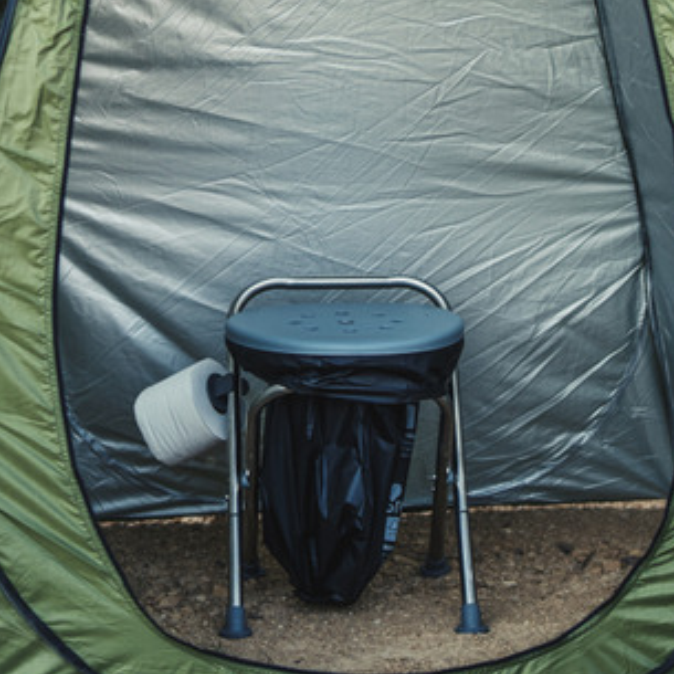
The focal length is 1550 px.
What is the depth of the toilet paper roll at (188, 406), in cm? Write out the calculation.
Edge pixels: (138, 428), (231, 382)
Real size ≈ 22.9 cm
Size in pixels = √((231 - 138)² + (428 - 382)²) = 104 px
Depth = focal length × real size / size in pixels = 1550 × 22.9 / 104 = 341.3 cm
